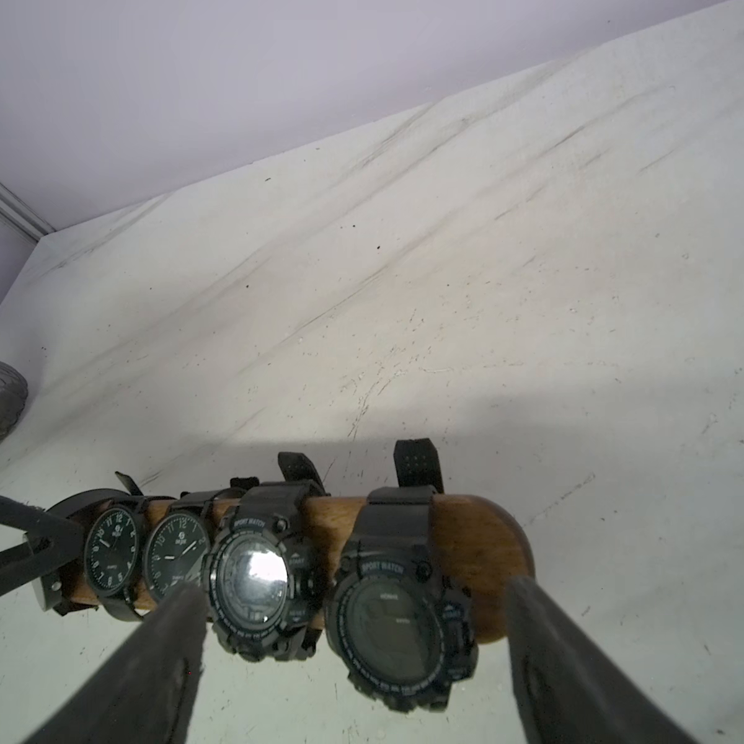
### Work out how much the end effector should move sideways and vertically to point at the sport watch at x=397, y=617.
14 mm right, 36 mm down

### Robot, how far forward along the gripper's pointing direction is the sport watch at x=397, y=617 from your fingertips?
21 mm

